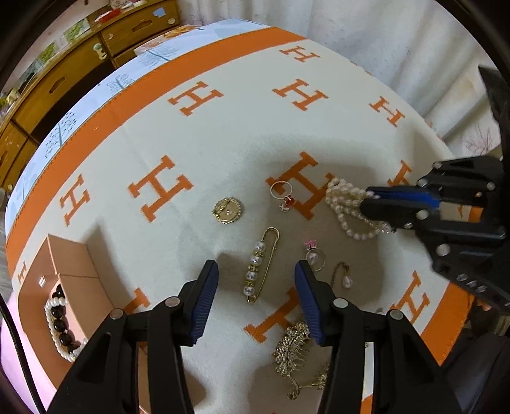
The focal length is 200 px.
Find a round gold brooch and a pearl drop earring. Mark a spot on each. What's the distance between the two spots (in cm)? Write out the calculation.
Round gold brooch: at (227, 210), depth: about 13.8 cm
Pearl drop earring: at (344, 275), depth: about 13.0 cm
Gap in the image plane: about 9.8 cm
Depth gap = 13.8 - 13.0 = 0.8 cm
Total distance = sqrt(gap in the image plane^2 + depth gap^2) = sqrt(9.8^2 + 0.8^2) = 9.8 cm
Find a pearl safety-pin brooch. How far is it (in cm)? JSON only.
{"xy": [260, 264], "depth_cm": 13.2}
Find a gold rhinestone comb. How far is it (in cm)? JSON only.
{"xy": [292, 348], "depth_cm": 11.2}
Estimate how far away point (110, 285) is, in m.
0.123
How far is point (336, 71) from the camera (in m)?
0.198
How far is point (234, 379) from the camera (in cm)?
10.7
